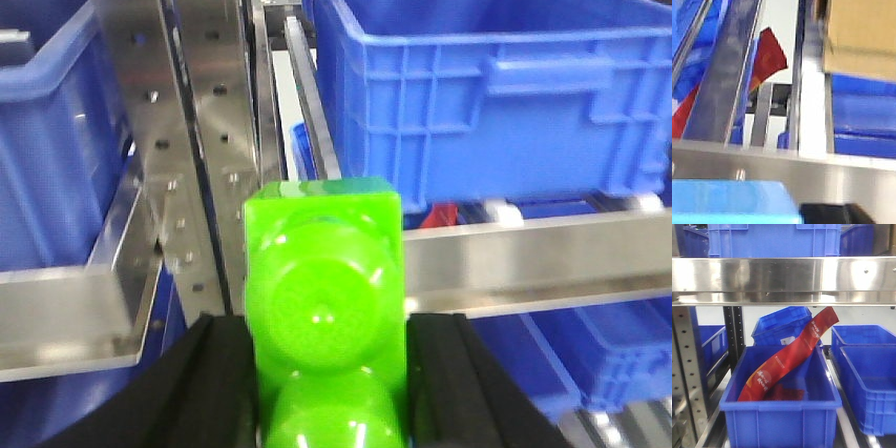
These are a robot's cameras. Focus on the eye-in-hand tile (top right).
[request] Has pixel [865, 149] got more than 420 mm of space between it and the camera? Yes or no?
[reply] Yes
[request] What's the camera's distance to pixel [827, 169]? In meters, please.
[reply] 0.413 m
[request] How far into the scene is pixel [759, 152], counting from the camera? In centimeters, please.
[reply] 41.0 cm
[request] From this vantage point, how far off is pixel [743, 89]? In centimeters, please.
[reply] 53.1 cm
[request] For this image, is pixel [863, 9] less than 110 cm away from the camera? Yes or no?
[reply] Yes
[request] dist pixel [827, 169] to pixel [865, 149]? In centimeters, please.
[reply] 63.3 cm
